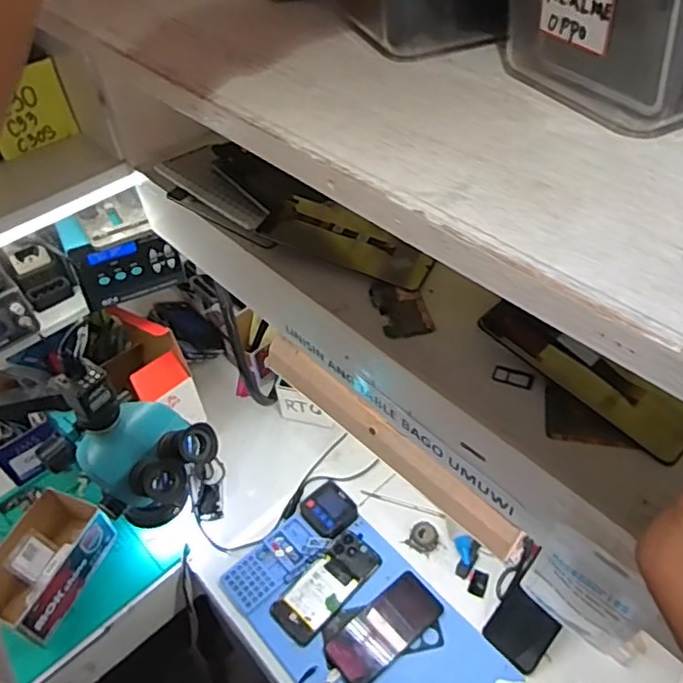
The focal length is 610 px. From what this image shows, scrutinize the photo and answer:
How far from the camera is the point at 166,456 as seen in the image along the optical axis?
0.72 m

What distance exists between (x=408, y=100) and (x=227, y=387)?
2.976 ft

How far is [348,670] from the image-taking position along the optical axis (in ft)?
2.63

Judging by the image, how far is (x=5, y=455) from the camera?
3.189 ft

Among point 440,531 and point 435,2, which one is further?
point 440,531

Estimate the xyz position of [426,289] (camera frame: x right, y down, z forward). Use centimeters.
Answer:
(7.4, -4.5, 52.7)

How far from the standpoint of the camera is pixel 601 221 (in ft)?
0.72

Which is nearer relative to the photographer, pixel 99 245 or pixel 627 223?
pixel 627 223

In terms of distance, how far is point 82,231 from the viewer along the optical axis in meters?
0.83

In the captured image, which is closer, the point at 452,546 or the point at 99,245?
the point at 99,245

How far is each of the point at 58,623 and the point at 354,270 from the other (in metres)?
0.70

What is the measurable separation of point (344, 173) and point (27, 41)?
125 mm

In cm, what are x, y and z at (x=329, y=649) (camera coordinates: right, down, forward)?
(-1.6, 41.4, 81.7)

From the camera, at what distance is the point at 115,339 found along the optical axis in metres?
1.09

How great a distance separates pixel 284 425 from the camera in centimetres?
108.5

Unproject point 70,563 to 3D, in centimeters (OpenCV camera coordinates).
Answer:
(-38.4, 31.5, 86.1)

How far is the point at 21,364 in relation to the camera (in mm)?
1065

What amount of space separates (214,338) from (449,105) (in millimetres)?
949

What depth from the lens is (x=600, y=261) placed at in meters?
0.21

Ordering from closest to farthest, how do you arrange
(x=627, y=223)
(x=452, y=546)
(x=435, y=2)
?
(x=627, y=223), (x=435, y=2), (x=452, y=546)

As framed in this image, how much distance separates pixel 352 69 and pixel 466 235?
155 millimetres

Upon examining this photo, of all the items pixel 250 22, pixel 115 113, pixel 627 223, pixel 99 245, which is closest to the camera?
pixel 627 223

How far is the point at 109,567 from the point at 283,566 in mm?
268
